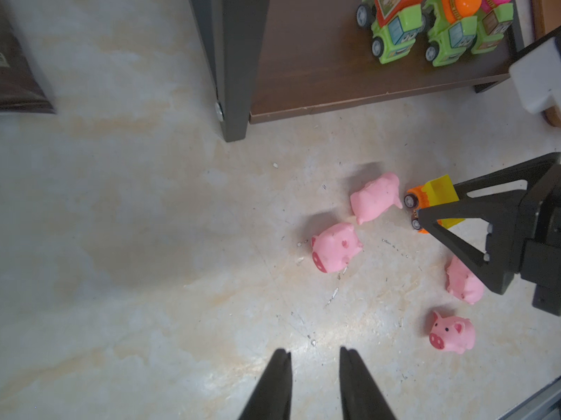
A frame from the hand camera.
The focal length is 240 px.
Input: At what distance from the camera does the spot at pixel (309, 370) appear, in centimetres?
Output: The camera is 18.8 centimetres from the spot at pixel (309, 370).
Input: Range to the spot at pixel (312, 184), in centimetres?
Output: Its depth is about 19.9 centimetres.
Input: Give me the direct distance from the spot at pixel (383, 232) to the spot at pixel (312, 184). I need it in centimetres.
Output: Close to 8.2 centimetres.
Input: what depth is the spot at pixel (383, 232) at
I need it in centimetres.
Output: Roughly 21.3 centimetres.
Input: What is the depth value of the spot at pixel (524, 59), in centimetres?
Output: Maybe 11.3 centimetres.
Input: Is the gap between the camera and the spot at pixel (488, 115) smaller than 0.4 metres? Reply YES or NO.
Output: YES
